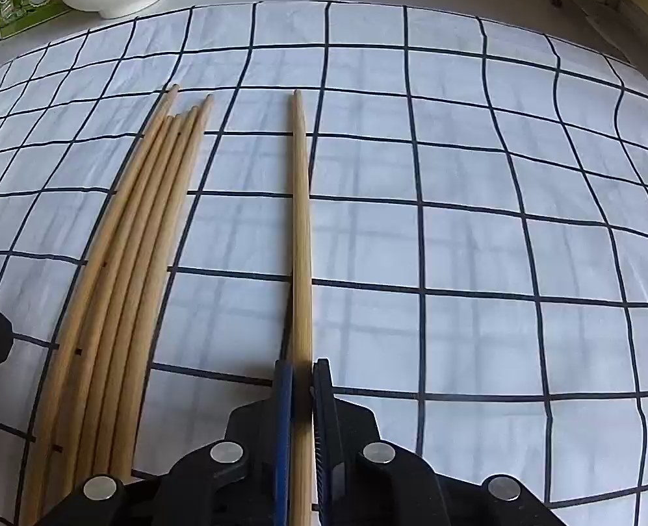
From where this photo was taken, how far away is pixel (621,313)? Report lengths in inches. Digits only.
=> 5.3
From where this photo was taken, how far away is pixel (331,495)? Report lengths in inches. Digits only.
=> 2.5
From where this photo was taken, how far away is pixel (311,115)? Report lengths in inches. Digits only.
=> 7.6
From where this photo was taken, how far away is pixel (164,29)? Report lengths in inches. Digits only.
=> 8.9
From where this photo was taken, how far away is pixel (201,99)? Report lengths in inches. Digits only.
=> 7.9
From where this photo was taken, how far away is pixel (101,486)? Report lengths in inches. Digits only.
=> 2.3
